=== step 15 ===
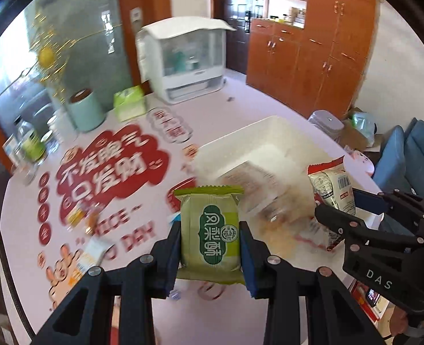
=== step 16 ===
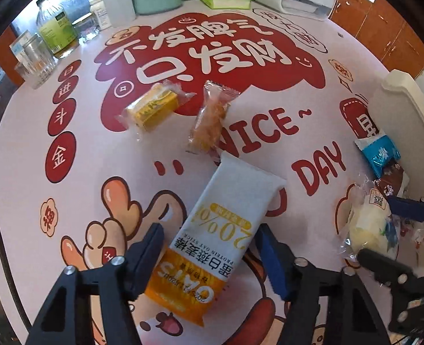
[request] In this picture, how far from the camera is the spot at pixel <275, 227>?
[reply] About 4.8 in
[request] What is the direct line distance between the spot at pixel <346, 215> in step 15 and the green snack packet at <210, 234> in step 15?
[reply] About 4.2 in
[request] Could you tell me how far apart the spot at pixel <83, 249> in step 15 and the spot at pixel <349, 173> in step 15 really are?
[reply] About 26.8 in
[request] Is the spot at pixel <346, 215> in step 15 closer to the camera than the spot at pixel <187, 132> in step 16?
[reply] Yes
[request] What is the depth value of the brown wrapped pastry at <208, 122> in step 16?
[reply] About 5.3 in
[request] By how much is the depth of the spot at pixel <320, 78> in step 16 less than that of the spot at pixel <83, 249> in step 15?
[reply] 2.6 in
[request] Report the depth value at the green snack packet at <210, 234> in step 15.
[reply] About 3.9 in
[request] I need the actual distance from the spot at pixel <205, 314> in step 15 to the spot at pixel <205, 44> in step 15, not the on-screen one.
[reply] About 27.6 in
